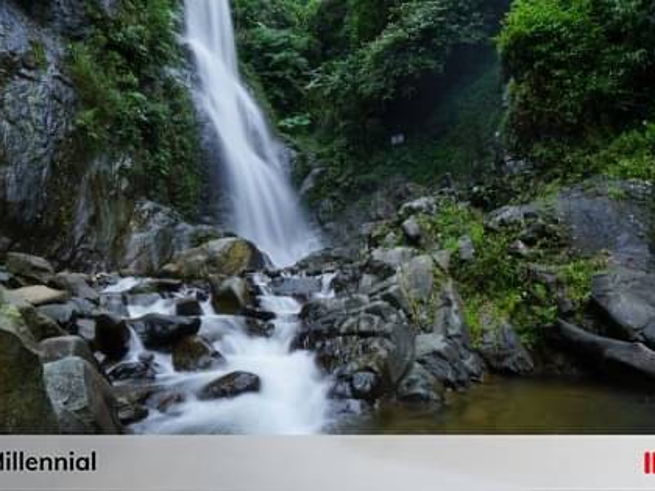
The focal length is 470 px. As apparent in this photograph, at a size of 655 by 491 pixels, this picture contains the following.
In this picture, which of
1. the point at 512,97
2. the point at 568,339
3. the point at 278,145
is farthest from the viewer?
the point at 278,145

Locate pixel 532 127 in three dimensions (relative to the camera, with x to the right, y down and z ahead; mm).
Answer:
(2268, -1310, 5219)

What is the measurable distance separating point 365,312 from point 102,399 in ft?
5.55

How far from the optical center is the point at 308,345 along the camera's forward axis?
3.22 meters

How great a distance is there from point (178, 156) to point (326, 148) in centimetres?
325

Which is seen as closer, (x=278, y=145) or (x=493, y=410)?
(x=493, y=410)

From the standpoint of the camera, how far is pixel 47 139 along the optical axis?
4941 millimetres

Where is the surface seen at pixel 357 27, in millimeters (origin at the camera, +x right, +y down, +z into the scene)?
(594, -4264, 9219)

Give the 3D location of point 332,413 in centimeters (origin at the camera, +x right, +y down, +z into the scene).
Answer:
(3, 87, 242)

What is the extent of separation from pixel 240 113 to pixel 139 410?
25.0 ft

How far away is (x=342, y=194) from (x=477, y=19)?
3582 millimetres

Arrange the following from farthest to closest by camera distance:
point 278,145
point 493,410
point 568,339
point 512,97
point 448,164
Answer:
point 278,145 → point 448,164 → point 512,97 → point 568,339 → point 493,410

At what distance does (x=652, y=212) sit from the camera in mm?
3369

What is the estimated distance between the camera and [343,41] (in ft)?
35.0

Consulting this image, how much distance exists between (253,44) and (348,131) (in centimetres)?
416

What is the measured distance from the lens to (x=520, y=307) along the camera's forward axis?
133 inches

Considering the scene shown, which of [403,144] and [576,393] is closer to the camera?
[576,393]

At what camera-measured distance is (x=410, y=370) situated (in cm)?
279

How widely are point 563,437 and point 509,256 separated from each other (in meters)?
2.23

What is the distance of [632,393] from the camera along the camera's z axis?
2340 millimetres

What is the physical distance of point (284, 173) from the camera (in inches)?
355

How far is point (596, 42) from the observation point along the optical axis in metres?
4.61

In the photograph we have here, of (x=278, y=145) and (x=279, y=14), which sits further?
(x=279, y=14)
